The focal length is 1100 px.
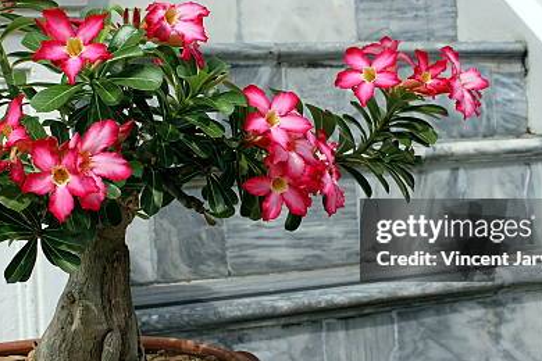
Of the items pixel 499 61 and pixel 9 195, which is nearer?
pixel 9 195

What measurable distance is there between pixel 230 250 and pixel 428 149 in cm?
38

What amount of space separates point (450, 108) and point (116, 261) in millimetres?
1087

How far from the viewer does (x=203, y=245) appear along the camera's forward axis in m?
1.80

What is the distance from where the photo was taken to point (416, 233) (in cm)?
185

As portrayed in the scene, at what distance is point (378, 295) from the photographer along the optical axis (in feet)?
5.27

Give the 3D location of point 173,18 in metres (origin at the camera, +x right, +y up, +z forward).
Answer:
(-0.09, 0.15, 1.02)

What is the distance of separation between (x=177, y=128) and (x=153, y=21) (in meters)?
0.11

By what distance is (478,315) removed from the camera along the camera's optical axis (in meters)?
1.71

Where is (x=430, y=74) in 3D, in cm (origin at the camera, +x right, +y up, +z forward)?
(16, 10, 109)

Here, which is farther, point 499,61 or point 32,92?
point 499,61

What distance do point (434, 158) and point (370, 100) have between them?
824 millimetres

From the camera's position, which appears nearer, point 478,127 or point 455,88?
point 455,88

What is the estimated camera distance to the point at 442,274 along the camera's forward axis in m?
1.72

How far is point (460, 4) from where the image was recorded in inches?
96.1

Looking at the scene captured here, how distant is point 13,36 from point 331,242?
717 mm

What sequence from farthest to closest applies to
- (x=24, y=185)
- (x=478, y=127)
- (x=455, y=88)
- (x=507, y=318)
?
(x=478, y=127) > (x=507, y=318) > (x=455, y=88) > (x=24, y=185)

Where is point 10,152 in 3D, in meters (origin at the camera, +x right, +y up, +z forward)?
(-0.22, 0.02, 0.93)

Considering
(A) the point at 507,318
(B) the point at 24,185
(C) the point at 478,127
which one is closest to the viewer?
(B) the point at 24,185

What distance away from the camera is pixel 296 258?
1854mm

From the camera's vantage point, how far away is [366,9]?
2.33 meters

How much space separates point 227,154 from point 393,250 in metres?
0.85

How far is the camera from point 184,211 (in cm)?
179
